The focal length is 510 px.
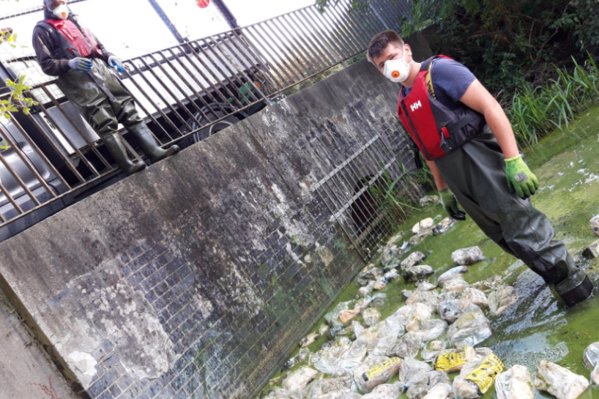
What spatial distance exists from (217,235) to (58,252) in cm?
132

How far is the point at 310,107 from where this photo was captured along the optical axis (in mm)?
6069

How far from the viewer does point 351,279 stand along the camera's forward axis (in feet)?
17.8

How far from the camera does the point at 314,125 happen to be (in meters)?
5.99

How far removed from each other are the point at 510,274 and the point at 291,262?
1995mm

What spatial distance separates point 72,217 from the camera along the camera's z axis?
11.7ft

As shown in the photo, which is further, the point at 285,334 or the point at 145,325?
the point at 285,334

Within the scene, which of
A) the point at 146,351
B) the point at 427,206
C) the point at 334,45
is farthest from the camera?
the point at 334,45

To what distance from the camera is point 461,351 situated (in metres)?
2.91

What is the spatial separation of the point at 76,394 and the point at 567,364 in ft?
9.16

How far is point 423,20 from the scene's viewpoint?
29.2ft

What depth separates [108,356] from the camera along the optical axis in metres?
3.37

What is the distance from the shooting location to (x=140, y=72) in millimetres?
4941

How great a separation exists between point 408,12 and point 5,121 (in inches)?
288

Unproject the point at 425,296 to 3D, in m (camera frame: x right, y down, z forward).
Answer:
(0.96, 0.73, 3.91)

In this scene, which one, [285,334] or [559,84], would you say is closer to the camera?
[285,334]

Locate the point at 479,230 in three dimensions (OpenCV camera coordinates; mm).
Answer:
(1633, 279, 4667)

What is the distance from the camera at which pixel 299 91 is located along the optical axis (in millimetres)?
6062

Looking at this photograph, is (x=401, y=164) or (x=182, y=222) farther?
(x=401, y=164)

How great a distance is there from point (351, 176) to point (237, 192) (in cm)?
179

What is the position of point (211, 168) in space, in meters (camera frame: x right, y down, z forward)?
(-0.79, -0.28, 4.63)

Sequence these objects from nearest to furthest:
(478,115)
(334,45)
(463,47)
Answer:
(478,115) → (334,45) → (463,47)

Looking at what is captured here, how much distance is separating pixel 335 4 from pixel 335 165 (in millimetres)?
3421
